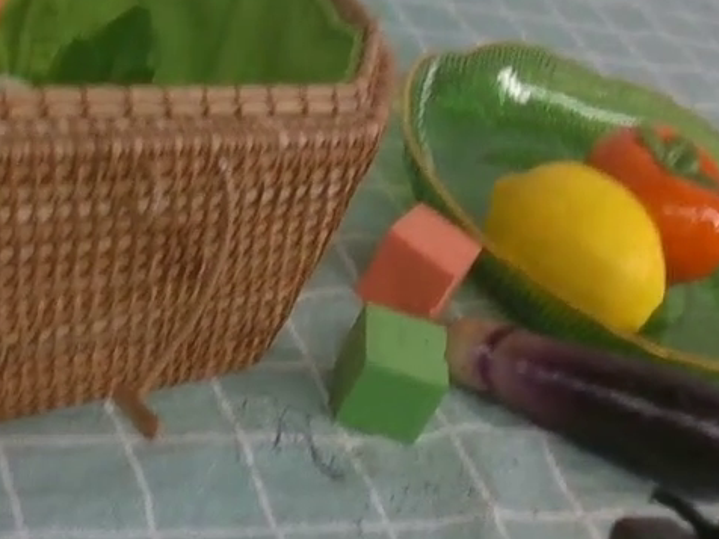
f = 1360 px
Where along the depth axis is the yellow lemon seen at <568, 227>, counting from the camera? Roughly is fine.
59 cm.
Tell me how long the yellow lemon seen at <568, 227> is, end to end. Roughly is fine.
9 cm.
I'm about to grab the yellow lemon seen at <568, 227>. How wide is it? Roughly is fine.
6 cm.
